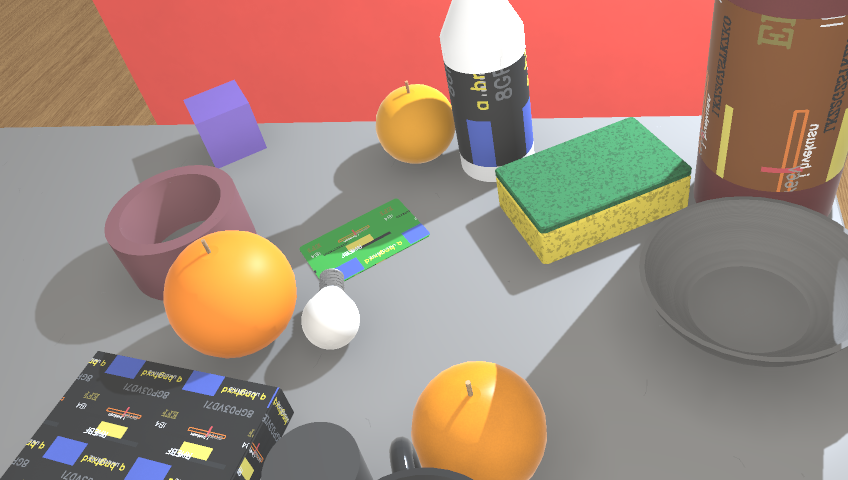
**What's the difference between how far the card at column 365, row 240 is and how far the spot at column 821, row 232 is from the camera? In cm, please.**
The difference in camera distance, the card at column 365, row 240 minus the spot at column 821, row 232, is 10.7 centimeters.

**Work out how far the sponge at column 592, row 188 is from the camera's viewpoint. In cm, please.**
Relative to the camera, the sponge at column 592, row 188 sits at a depth of 47.5 centimeters.

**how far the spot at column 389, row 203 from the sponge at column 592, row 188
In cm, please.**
The spot at column 389, row 203 and the sponge at column 592, row 188 are 16.0 centimeters apart.

